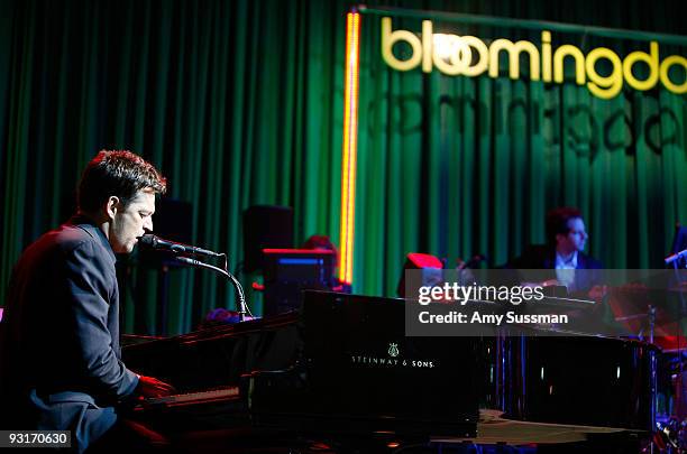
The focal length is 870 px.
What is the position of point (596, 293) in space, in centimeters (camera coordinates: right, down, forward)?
(154, 40, 533)

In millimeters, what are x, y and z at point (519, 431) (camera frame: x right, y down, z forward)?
(716, 832, 3562)

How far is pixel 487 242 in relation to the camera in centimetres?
796

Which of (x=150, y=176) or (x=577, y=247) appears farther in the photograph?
(x=577, y=247)

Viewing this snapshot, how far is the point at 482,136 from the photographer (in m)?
7.93

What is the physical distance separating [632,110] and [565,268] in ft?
9.05

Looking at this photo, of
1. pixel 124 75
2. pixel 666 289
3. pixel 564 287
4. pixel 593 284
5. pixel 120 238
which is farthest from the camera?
pixel 124 75

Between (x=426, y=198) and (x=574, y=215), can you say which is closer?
(x=574, y=215)

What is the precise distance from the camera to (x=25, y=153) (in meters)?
7.07

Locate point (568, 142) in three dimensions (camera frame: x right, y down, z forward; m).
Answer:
(2.09, -0.78, 8.11)

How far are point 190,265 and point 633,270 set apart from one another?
19.2 feet

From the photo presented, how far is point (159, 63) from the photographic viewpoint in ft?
24.2

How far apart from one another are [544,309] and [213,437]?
1505 millimetres

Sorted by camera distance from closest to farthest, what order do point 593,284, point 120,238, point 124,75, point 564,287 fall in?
1. point 120,238
2. point 564,287
3. point 593,284
4. point 124,75

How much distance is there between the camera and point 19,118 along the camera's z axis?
279 inches

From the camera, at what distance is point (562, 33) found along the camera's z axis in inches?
321

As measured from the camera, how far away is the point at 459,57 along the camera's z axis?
7.83 m

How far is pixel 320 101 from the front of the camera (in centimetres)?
768

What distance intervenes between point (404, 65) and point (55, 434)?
574cm

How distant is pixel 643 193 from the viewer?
821 centimetres

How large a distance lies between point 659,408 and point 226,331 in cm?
507

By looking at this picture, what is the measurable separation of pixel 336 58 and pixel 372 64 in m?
0.34

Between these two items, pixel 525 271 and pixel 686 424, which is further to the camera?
pixel 525 271
